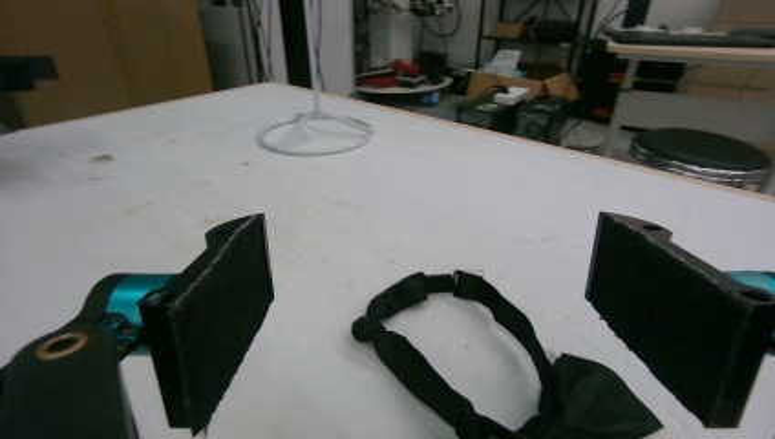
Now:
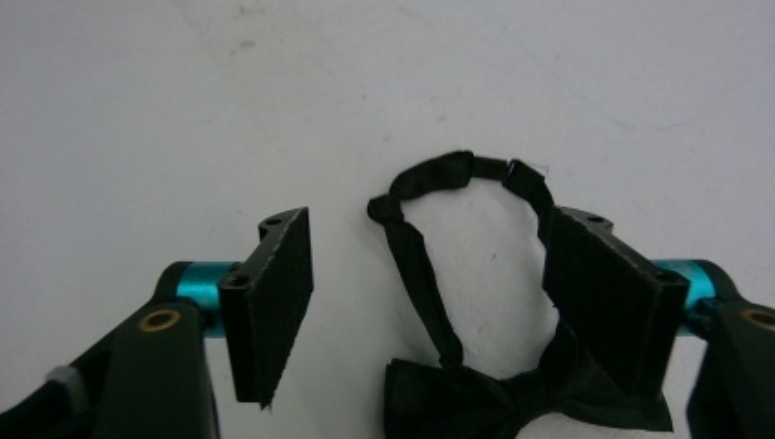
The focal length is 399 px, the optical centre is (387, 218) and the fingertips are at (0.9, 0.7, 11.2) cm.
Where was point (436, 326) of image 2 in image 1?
[442, 395]
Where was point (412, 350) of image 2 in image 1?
[426, 435]
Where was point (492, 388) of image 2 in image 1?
[510, 434]
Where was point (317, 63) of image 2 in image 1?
[278, 244]
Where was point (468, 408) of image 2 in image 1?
out of view
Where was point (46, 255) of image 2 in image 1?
out of view
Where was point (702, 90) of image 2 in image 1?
[561, 214]
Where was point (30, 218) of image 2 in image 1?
out of view
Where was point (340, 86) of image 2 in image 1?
[302, 256]
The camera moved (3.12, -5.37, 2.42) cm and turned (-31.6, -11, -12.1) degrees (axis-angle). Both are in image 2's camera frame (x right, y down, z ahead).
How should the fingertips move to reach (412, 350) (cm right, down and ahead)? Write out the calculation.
Same point in image 1: (426, 435)
Lens distortion: small
Corrected for the turn = (426, 435) rotated by (31.6, 11, 12.1) degrees = (477, 211)
Disparity in y = 211 − 350 = -139 px
Pixels from centre = 211 − 218 = -7 px
Depth = (focal length × move down − pixels from centre × move ahead) / disparity = (399 × (-5.37) − (-7) × 2.42) / (-139) = (-2142.63 − (-16.94)) / (-139) = -2125.69 / (-139) = 15.3 cm
Right of the camera = (x − centre x) × depth / focal length = (412 − 387) × 15.3 / 399 = 1.0 cm
Down from the camera = (y − centre y) × depth / focal length = (350 − 218) × 15.3 / 399 = 5.1 cm
From the fingertips = (right, down, depth) − fingertips = (1.0, 5.1, 15.3) − (0.9, 0.7, 11.2) = (0.1, 4.4, 4.1) cm
Would the fingertips close on that exact spot? no
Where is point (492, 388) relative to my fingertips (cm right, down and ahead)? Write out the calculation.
Same point in image 1: (510, 434)
Lens distortion: small
Corrected for the turn = (510, 434) rotated by (31.6, 11, 12.1) degrees = (553, 229)
Disparity in y = 229 − 388 = -159 px
Pixels from centre = 229 − 218 = 11 px
Depth = (focal length × move down − pixels from centre × move ahead) / disparity = (399 × (-5.37) − 11 × 2.42) / (-159) = (-2142.63 − 26.62) / (-159) = -2169.25 / (-159) = 13.6 cm
Right of the camera = (x − centre x) × depth / focal length = (492 − 387) × 13.6 / 399 = 3.6 cm
Down from the camera = (y − centre y) × depth / focal length = (388 − 218) × 13.6 / 399 = 5.8 cm
From the fingertips = (right, down, depth) − fingertips = (3.6, 5.8, 13.6) − (0.9, 0.7, 11.2) = (2.7, 5.1, 2.4) cm
Would the fingertips close on that exact spot? no
